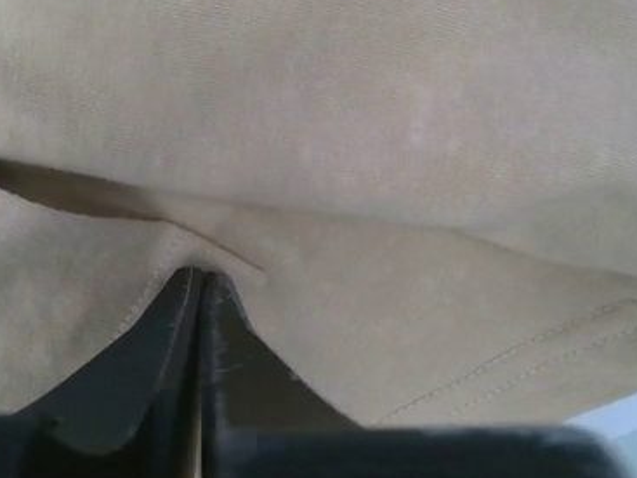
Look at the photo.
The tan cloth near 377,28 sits 6.5 cm from the gripper's fingertips.
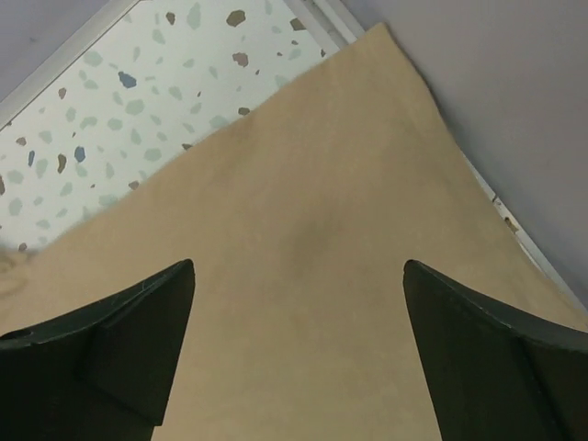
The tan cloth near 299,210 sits 20.2 cm from the gripper's fingertips.
